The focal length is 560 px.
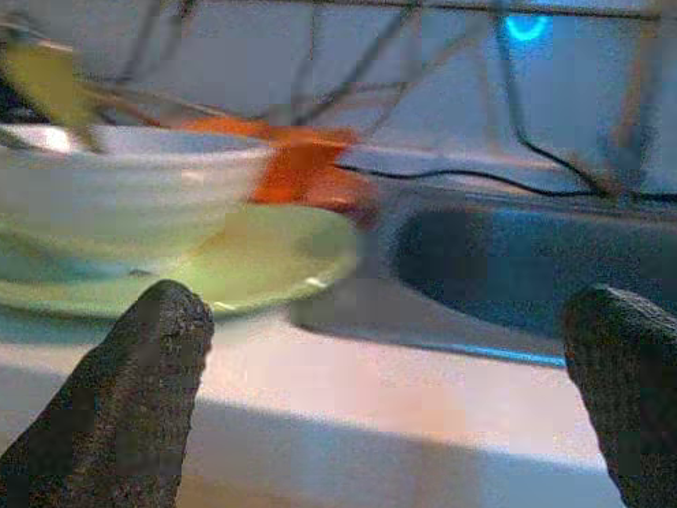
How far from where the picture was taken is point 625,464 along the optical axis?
8.0cm

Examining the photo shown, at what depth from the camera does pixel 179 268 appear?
287mm

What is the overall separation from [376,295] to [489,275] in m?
0.31

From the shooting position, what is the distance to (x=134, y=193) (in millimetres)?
237

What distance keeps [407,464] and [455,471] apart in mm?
15

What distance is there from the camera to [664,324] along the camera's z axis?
78mm

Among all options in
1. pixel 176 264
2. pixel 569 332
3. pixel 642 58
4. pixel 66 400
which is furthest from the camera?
pixel 642 58

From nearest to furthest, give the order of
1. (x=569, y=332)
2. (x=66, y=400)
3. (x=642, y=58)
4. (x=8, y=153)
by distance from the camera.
(x=66, y=400) → (x=569, y=332) → (x=8, y=153) → (x=642, y=58)

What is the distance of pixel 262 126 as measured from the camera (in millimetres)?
563

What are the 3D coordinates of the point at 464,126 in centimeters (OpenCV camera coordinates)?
(14.1, -14.2, 62.0)

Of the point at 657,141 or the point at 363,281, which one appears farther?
the point at 657,141

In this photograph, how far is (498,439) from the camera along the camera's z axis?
0.559 ft

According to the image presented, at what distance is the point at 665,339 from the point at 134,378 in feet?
0.23

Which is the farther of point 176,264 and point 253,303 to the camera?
point 176,264

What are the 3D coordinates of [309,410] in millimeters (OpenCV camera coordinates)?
(-10, 52, 180)

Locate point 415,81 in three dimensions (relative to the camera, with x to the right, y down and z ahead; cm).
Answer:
(8.5, -18.8, 61.1)

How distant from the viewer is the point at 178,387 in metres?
0.08

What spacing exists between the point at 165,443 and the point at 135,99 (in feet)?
2.22

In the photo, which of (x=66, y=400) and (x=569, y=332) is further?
(x=569, y=332)

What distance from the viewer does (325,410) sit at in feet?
0.59

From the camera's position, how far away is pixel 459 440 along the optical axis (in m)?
0.17

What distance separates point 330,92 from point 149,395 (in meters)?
0.59

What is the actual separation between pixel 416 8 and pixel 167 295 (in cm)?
57.0
